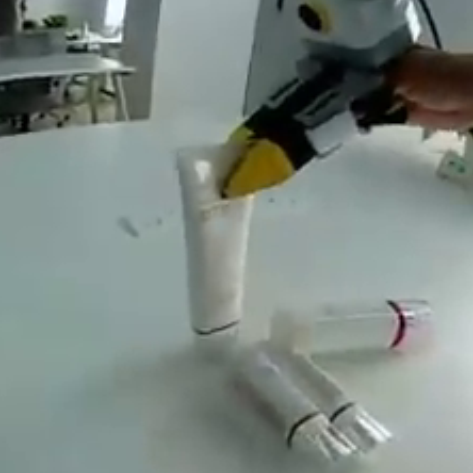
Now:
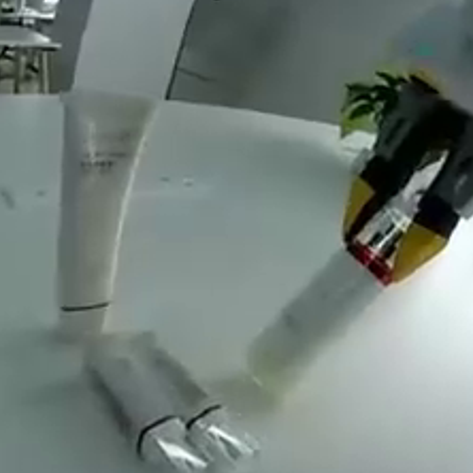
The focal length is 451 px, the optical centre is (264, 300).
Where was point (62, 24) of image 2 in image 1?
[131, 46]
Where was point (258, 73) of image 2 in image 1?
hidden
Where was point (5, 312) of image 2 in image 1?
[147, 332]
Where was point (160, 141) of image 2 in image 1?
hidden
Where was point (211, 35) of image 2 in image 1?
[279, 43]
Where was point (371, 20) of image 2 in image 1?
[434, 14]
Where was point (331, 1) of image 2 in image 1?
out of view
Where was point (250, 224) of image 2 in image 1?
[355, 235]
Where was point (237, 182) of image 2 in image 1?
[335, 193]
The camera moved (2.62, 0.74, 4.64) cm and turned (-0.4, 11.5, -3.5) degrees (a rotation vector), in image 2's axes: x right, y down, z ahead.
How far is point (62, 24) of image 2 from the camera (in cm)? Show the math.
In image 1: (131, 46)
Lens distortion: too large to triangulate
Depth by eye ≈ 216.6 cm
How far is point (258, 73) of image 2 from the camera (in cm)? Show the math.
In image 1: hidden, so can't triangulate
Depth by eye ≈ 287.2 cm
